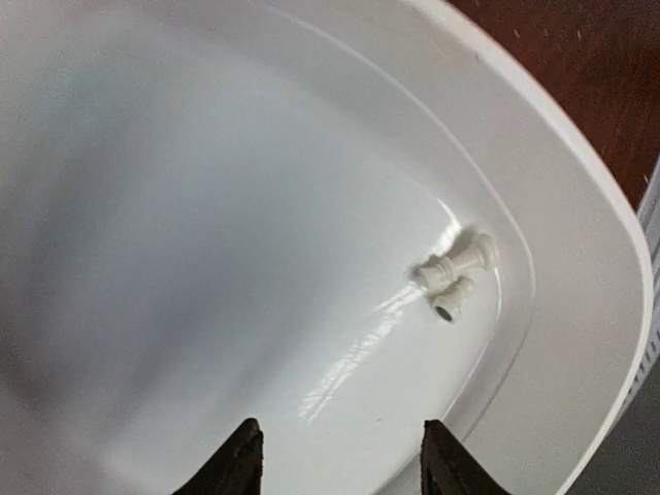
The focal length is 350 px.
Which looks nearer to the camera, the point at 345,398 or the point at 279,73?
the point at 279,73

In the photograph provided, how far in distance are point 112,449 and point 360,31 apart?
0.236m

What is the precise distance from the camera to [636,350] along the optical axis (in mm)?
103

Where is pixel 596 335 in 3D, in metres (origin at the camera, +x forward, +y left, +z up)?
(0.122, -0.114, -0.035)

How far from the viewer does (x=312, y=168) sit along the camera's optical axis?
5.86 inches

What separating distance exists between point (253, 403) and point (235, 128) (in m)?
0.131

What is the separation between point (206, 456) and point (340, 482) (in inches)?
3.04

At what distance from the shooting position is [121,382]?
0.482ft

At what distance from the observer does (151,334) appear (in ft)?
0.482

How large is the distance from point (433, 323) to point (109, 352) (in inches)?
6.50

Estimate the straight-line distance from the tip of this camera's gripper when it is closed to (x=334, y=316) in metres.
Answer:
0.071

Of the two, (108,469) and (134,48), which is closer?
(134,48)

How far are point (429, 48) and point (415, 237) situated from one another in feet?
0.294

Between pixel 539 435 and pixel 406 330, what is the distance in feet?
0.280

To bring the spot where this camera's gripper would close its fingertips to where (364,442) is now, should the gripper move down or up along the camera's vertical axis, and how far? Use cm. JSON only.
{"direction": "down", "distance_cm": 4.8}

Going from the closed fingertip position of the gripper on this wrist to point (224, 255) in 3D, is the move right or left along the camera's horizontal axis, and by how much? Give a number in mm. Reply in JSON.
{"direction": "left", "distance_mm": 52}

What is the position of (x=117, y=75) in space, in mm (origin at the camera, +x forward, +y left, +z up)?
(127, 107, 87)

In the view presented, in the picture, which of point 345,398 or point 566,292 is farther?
point 345,398

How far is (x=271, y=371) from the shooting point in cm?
15.8

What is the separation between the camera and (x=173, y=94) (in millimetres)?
134

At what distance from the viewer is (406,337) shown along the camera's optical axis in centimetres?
16.6

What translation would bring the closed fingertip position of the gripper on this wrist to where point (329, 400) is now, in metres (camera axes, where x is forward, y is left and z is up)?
(0.071, 0.006, -0.019)

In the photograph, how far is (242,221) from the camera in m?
0.147

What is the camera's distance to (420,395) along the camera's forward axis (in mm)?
172

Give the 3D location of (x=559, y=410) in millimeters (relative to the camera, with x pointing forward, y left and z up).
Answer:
(127, -101, -71)
